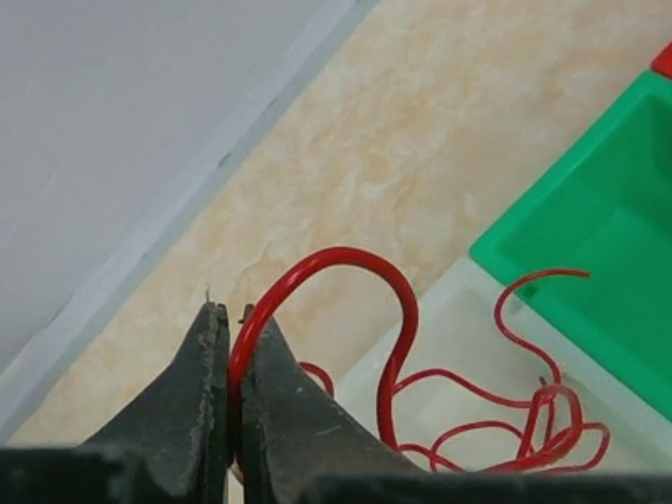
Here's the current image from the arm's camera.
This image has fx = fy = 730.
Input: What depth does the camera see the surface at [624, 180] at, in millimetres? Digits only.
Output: 392
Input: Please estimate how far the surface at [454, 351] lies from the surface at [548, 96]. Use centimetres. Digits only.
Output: 17.7
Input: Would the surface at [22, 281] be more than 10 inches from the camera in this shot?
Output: yes
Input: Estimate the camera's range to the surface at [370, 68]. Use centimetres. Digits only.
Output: 52.4
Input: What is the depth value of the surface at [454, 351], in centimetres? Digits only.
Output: 38.8
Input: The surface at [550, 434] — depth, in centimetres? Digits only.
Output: 36.7
